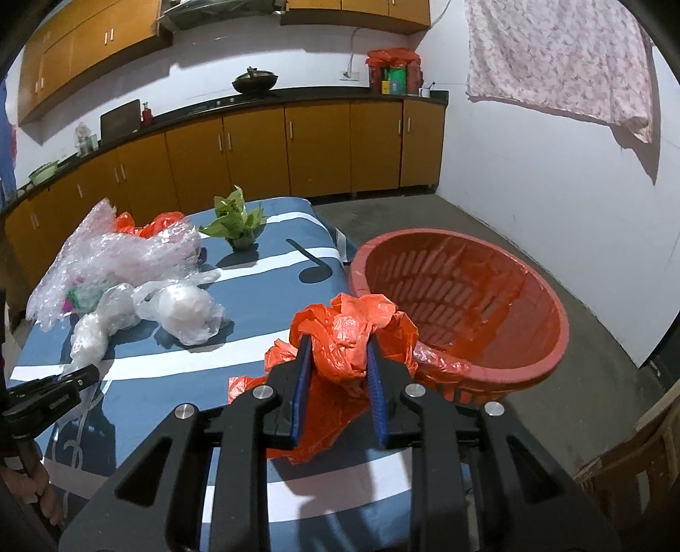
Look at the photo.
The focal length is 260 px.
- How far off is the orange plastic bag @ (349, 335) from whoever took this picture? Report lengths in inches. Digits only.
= 4.3
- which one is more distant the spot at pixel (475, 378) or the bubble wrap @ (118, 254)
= bubble wrap @ (118, 254)
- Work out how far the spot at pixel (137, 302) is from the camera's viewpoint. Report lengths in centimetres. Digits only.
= 19.6
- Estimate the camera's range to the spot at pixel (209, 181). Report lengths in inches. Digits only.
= 56.5
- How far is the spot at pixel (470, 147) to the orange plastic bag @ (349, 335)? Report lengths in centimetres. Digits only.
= 184.8
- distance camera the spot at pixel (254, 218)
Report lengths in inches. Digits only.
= 14.9
